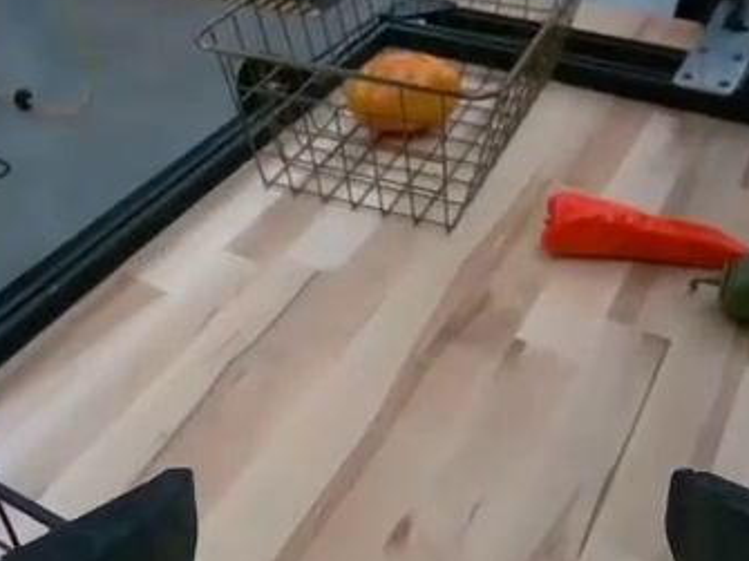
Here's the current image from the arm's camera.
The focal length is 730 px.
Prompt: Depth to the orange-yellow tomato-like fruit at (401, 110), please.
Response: 58.0 centimetres

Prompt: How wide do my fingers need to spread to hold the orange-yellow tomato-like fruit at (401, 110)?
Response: 6.4 centimetres

